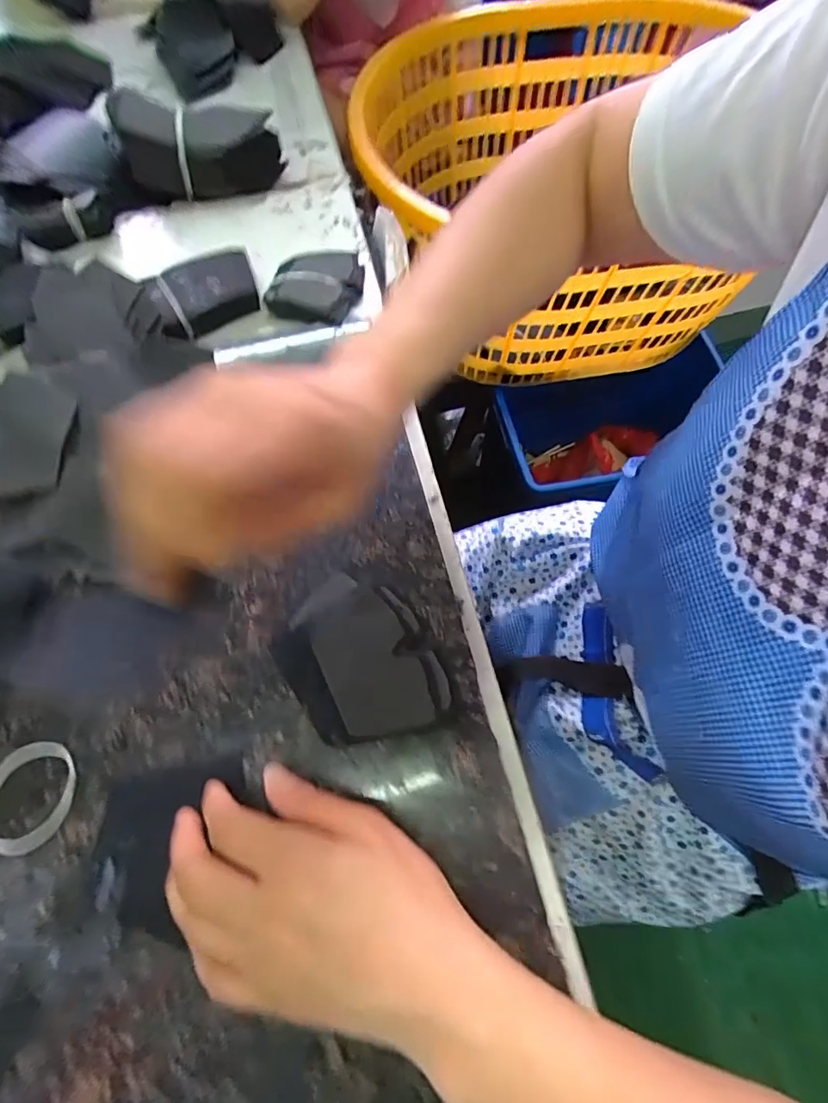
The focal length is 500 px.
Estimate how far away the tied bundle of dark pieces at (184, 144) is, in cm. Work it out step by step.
Endpoints: (115, 137), (284, 164)
Real size: about 16.9 cm
Size in pixels = sqrt((284 - 115)^2 + (164 - 137)^2) = 171 px
Distance from the camera = focal length * real size / size in pixels = 500 * 16.9 / 171 = 49.4 cm
